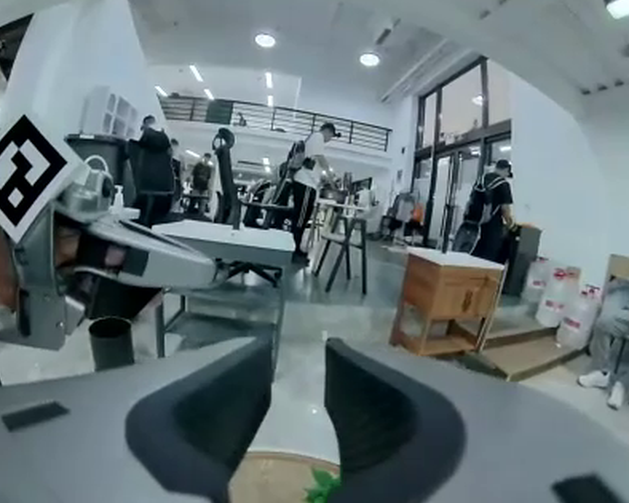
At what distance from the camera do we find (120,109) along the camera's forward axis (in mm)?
2414

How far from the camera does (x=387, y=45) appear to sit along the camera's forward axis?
4.947 meters

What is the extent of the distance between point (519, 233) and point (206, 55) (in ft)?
29.587

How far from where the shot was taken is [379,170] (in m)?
7.221

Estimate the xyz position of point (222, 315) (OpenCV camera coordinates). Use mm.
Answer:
(-607, 437, 1529)

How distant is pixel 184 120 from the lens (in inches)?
243.32

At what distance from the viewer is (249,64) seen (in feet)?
19.750

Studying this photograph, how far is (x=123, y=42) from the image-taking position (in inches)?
81.93

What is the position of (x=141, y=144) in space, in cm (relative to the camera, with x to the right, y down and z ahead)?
(-136.8, -81.5, 150.2)

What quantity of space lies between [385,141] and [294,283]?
674.1cm

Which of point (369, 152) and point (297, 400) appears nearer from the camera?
point (297, 400)

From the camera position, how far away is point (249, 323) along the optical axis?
1515 millimetres

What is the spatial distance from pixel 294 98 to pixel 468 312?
7654mm

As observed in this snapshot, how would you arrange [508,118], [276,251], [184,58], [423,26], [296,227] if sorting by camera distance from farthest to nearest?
[184,58] > [508,118] > [296,227] > [423,26] > [276,251]

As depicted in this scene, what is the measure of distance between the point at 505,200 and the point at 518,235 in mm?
533

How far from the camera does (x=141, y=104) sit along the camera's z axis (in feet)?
9.958

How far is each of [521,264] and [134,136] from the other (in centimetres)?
577.9

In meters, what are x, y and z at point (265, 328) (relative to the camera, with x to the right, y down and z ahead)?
(-0.308, 0.496, 1.501)

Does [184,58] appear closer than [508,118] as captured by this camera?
No

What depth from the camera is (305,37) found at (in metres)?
5.105

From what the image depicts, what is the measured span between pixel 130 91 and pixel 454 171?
255.06 inches

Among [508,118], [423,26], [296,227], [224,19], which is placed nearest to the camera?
[423,26]

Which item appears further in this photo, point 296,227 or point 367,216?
point 296,227
